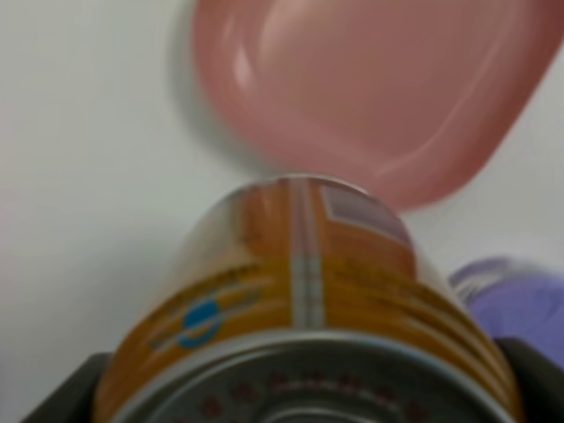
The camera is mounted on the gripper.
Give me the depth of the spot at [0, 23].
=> about 28.4cm
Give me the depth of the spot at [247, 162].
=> about 28.7cm
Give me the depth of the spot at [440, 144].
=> about 28.2cm
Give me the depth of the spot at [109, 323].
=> about 30.5cm
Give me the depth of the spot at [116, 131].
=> about 28.8cm
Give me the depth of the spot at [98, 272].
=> about 30.0cm
